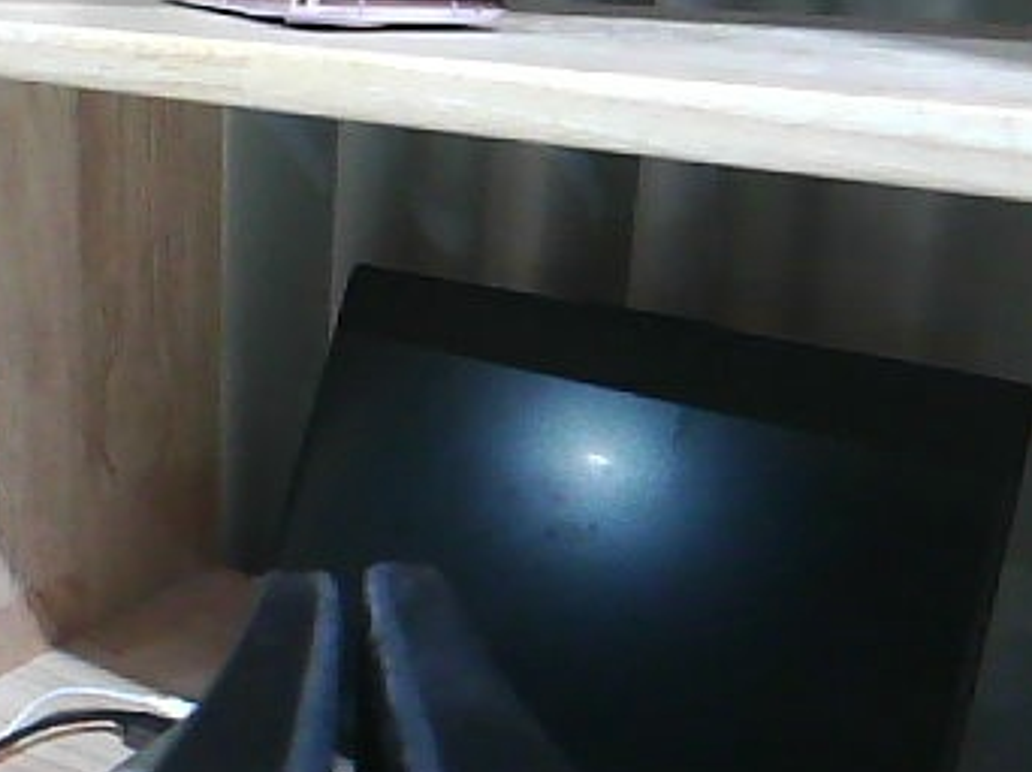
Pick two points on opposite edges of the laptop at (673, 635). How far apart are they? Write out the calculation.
Real span ≈ 30.5 cm
Opposite edges: (279, 548), (971, 702)
Apparent span = √((971 − 279)² + (702 − 548)²) = 709 px
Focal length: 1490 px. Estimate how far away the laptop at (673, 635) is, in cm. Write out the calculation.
Distance from the camera = focal length × real span / apparent span = 1490 × 30.5 / 709 = 64.1 cm
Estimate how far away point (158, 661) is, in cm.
75.8
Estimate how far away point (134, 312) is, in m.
0.777
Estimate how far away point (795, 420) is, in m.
0.595
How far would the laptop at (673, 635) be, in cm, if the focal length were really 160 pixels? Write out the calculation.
Distance from the camera = focal length × real span / apparent span = 160 × 30.5 / 709 = 6.9 cm
